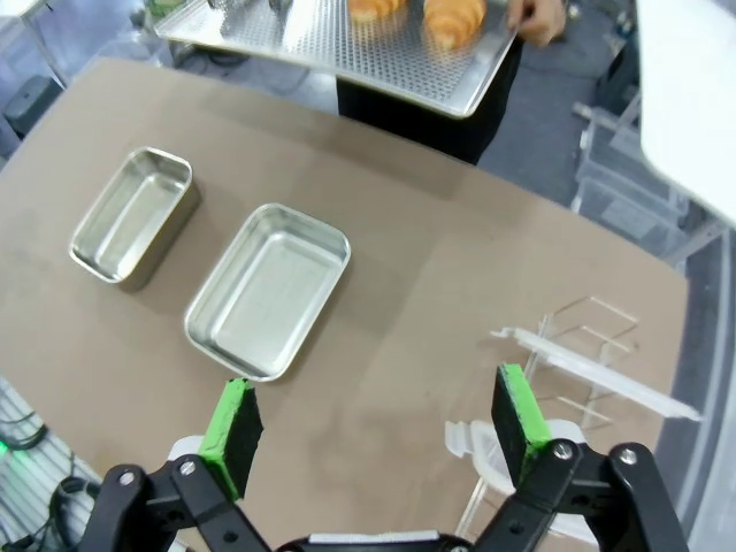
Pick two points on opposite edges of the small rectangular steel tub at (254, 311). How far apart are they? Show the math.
True size ≈ 12.7 cm
Opposite edges: (219, 261), (315, 318)
Size in the image = √((315 - 219)² + (318 - 261)²) = 112 px
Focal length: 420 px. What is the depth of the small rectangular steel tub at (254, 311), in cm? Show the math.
Distance from the camera = focal length × true size / size in the image = 420 × 12.7 / 112 = 47.6 cm
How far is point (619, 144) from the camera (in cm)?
158.2
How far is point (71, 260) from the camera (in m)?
0.510
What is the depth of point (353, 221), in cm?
52.0
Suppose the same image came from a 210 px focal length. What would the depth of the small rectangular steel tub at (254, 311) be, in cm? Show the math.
Distance from the camera = focal length × true size / size in the image = 210 × 12.7 / 112 = 23.8 cm
